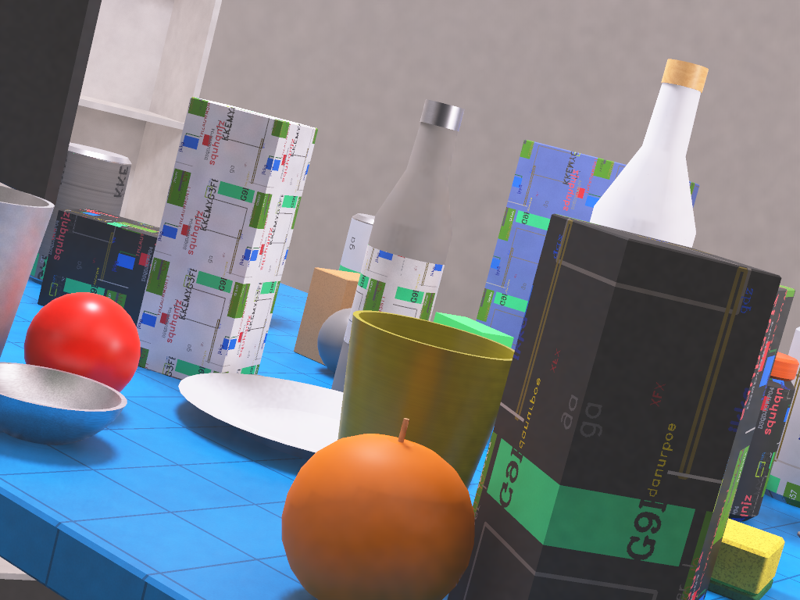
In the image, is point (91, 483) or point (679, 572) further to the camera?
point (91, 483)

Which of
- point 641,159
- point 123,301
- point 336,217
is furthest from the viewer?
point 336,217

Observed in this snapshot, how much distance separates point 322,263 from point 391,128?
0.464 metres

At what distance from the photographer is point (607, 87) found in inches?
176.57

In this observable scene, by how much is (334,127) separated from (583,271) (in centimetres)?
352.4

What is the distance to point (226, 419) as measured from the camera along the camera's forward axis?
80.1 centimetres

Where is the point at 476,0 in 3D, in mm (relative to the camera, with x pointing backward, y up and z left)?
(-4167, 923, -237)

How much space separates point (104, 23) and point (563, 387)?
7.149 feet

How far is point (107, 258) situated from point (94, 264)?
0.46 inches

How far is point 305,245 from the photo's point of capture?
160.39 inches

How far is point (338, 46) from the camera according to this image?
3.977 meters

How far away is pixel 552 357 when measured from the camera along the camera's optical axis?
22.25 inches

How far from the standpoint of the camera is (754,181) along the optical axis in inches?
192.93

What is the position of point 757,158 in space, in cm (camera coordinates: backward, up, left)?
(-488.2, 50.9, -129.0)

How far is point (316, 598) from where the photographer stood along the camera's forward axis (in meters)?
0.562

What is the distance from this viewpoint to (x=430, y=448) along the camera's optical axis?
669 millimetres

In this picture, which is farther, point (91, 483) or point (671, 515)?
point (91, 483)
